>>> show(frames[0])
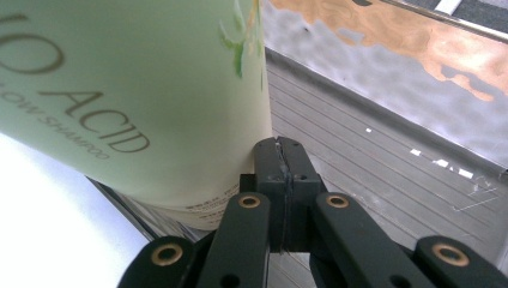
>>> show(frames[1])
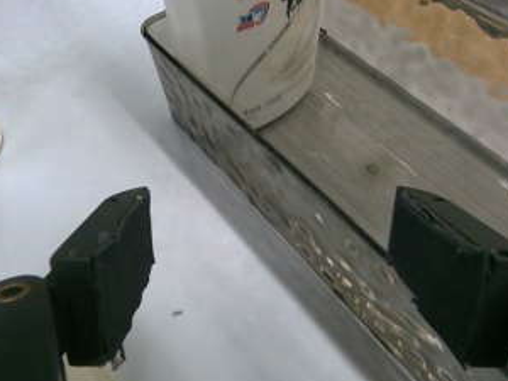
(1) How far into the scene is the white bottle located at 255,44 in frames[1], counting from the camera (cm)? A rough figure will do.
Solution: 19 centimeters.
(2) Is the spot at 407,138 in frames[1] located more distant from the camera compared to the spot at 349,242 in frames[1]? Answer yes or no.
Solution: Yes
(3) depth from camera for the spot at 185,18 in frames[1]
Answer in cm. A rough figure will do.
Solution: Estimated at 18 centimeters.
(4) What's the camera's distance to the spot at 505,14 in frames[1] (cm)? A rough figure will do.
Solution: About 129 centimeters.
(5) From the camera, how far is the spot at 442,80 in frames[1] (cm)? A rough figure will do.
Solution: The camera is 25 centimeters from the spot at 442,80 in frames[1].
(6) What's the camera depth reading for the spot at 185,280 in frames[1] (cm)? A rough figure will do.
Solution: I'd say 21 centimeters.
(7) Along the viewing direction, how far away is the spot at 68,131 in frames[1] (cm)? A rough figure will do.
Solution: 27 centimeters or so.
